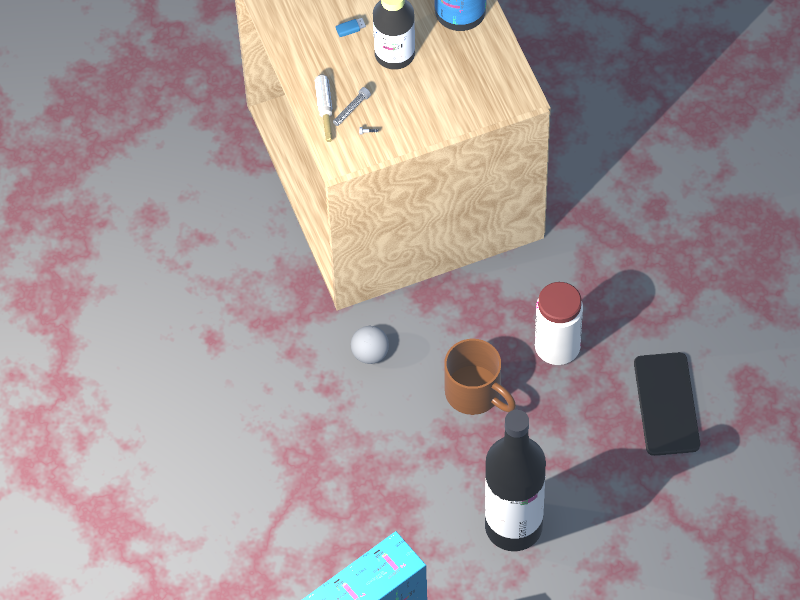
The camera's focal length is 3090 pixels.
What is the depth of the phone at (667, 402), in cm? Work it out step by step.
Actual span ~ 7.3 cm
Edge pixels: (640, 407), (693, 399)
Span in pixels = sqrt((693 - 640)**2 + (407 - 399)**2) = 54 px
Depth = focal length * actual span / span in pixels = 3090 * 7.3 / 54 = 417.7 cm
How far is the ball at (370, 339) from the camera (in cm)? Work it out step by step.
Actual span ~ 5.0 cm
Edge pixels: (370, 326), (370, 363)
Span in pixels = 363 - 326 = 37 px
Depth = focal length * actual span / span in pixels = 3090 * 5.0 / 37 = 417.6 cm
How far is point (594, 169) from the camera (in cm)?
432.4
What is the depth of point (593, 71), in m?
4.405
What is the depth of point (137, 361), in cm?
418.8
